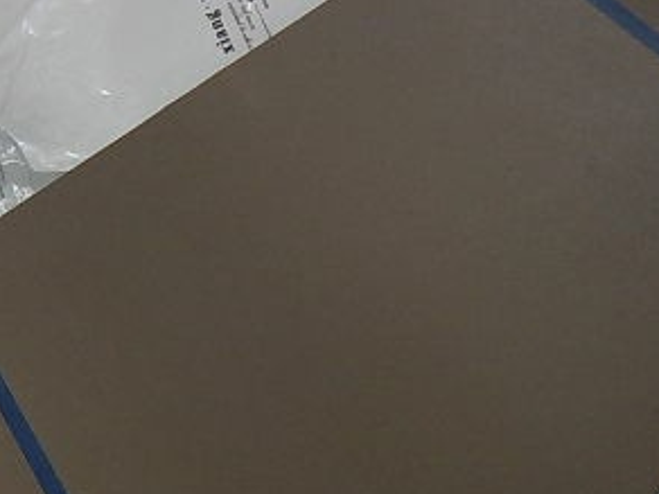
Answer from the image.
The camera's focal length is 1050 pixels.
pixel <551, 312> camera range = 0.522 meters
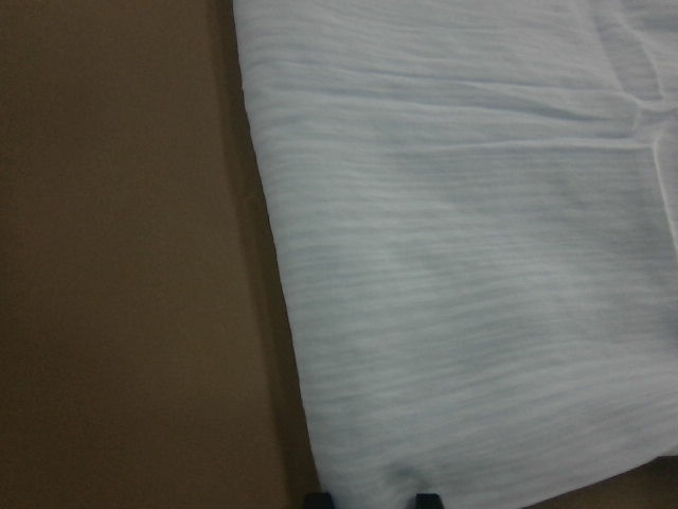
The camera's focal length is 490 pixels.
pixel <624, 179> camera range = 0.208 meters
